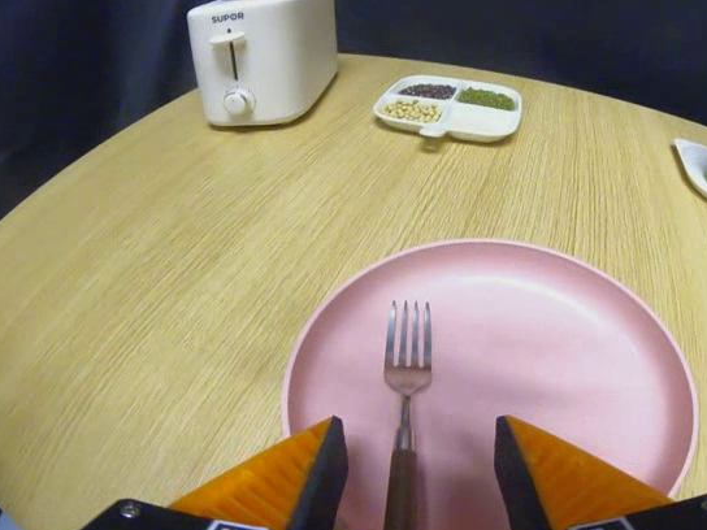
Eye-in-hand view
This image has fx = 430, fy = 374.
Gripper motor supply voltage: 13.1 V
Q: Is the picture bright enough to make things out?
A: Yes, the scene is lit well enough to see the objects clearly, though the backdrop is dark.
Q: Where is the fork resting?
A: On the pink plate
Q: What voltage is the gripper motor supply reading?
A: The gripper motor supply is reading 13.1 V.
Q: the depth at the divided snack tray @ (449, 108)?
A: 41.3 cm
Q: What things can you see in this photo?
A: Toaster, divided tray of beans, plate, fork, table, gripper fingers
